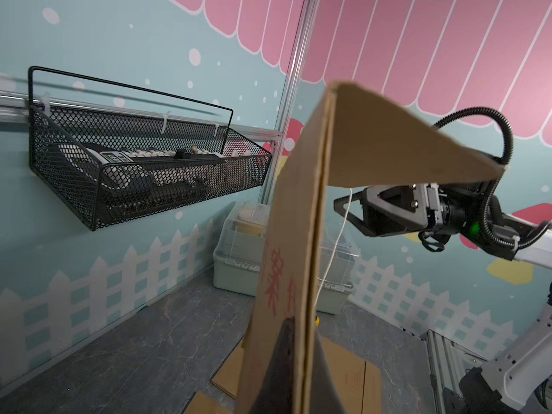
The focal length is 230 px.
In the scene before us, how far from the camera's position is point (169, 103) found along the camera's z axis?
506mm

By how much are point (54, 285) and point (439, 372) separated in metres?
0.90

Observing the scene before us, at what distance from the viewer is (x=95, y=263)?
49.5 centimetres

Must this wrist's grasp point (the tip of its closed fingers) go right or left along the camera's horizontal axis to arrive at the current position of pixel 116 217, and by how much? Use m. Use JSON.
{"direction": "left", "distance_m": 0.206}

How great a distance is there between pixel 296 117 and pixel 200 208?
467 mm

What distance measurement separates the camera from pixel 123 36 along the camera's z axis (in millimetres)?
400

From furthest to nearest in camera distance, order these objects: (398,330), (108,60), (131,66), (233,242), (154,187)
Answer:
1. (398,330)
2. (233,242)
3. (131,66)
4. (108,60)
5. (154,187)

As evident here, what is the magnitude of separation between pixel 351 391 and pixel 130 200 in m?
0.57

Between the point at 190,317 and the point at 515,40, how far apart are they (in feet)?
3.45

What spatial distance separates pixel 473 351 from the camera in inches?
27.80

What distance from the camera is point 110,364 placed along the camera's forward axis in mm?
479

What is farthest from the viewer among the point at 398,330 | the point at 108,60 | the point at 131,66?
the point at 398,330

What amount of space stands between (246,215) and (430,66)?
0.67m

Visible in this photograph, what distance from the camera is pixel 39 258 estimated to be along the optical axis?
41.6 cm

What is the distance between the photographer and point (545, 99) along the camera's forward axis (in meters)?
0.51

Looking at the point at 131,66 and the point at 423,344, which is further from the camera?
the point at 423,344

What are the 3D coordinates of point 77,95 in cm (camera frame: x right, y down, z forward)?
(-29.8, -15.9, 37.8)

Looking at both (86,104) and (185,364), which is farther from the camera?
(185,364)

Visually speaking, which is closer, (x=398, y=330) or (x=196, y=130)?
(x=196, y=130)

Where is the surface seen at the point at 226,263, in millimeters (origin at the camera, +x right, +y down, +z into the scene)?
(-132, 145, 659)

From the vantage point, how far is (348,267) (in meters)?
0.66

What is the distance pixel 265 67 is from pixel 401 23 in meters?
0.42

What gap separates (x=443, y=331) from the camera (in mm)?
740

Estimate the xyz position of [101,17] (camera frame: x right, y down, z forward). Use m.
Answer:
(-0.260, -0.267, 0.369)

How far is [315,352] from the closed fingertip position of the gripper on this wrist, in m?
0.02

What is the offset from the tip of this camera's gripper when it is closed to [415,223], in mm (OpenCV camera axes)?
(157, -30, 163)

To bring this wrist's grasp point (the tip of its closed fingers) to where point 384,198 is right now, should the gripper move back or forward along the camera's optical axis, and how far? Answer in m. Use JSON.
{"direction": "forward", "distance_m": 0.185}
